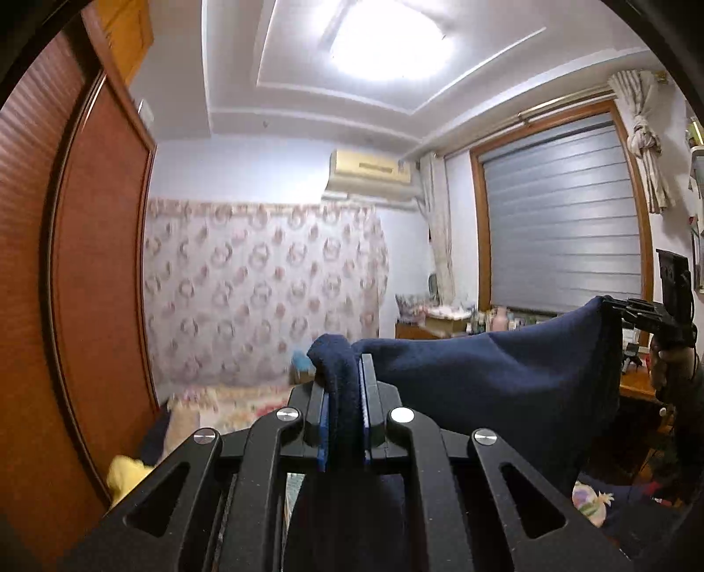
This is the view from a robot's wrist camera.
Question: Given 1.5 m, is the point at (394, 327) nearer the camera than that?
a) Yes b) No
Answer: b)

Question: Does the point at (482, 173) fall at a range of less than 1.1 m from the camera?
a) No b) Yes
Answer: a)

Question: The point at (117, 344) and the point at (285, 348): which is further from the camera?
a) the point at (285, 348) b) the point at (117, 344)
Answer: a)

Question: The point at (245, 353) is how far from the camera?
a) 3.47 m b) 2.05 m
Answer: b)

